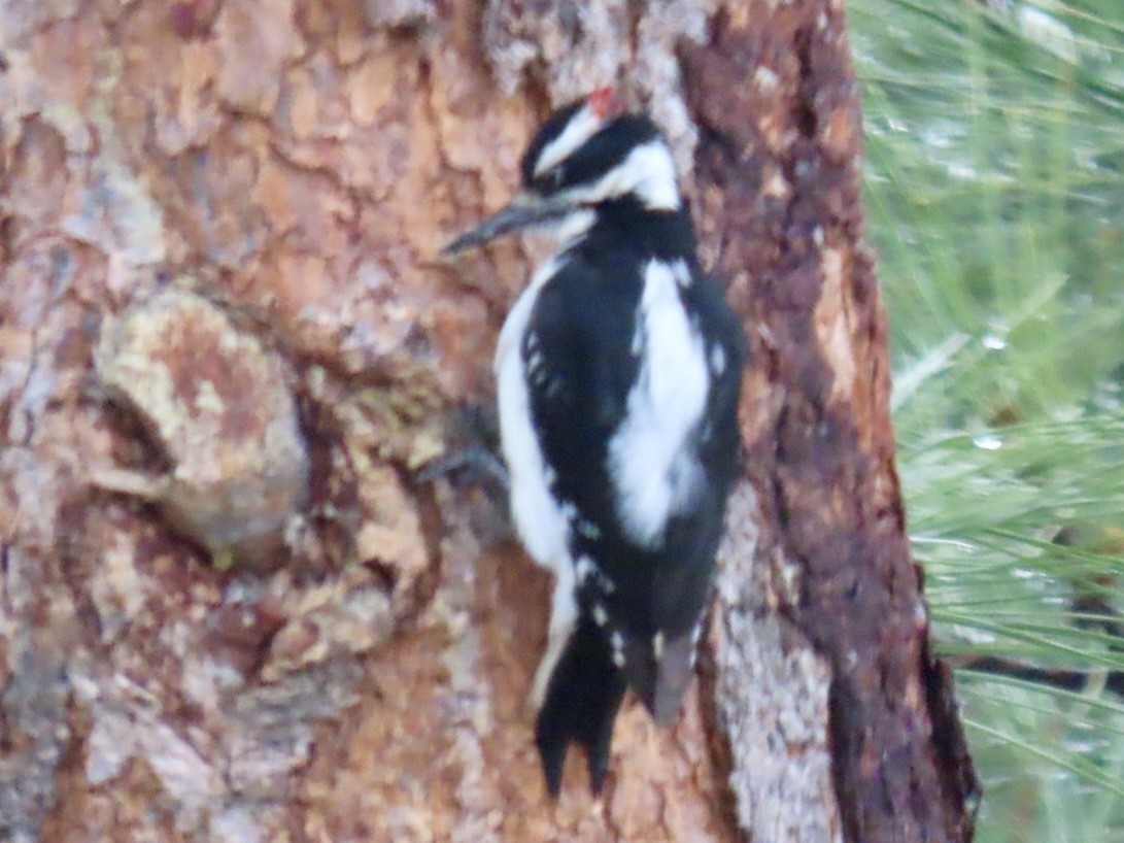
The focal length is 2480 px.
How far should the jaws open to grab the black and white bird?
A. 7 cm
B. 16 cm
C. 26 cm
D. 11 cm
A
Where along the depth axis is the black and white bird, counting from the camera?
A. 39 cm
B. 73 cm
B
